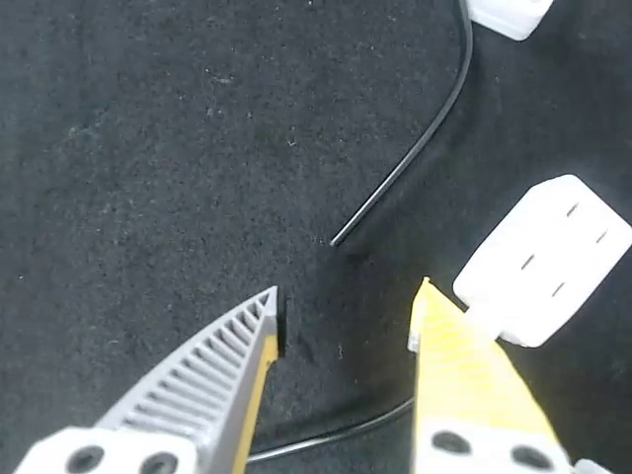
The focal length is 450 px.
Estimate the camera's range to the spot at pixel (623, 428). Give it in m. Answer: 0.143 m.
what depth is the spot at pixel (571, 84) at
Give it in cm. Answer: 16.2 cm.
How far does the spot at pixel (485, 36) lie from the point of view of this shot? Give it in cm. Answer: 16.7 cm.
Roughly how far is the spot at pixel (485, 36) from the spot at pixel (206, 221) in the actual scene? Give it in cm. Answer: 12.3 cm.
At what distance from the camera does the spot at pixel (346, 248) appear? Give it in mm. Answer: 157 mm.
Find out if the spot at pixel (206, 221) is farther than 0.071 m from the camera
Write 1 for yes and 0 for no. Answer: 1
